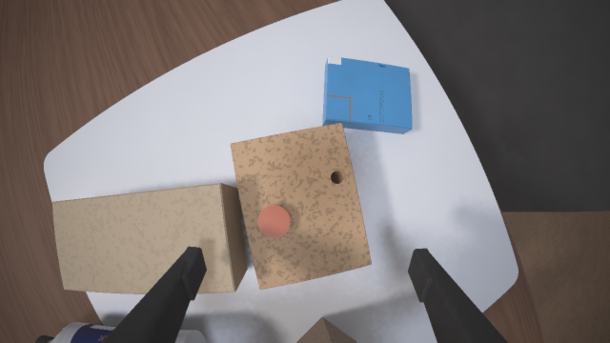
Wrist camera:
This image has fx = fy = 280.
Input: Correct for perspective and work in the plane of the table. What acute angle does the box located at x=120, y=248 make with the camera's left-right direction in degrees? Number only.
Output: 7
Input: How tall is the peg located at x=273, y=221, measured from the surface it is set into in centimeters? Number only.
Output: 0.6
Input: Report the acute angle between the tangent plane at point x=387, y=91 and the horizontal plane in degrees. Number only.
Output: 0
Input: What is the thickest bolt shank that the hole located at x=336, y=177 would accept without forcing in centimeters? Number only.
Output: 0.8
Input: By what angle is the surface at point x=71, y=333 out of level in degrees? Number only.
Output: 70
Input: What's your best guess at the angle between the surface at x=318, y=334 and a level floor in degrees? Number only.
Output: 90
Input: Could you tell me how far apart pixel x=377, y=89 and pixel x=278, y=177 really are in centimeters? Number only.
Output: 9.7
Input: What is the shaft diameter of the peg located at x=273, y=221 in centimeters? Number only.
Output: 1.8
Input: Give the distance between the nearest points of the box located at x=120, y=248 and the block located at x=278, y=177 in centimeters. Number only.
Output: 0.5
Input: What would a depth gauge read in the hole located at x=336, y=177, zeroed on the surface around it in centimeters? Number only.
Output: 1.4
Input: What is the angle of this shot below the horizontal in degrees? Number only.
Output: 82
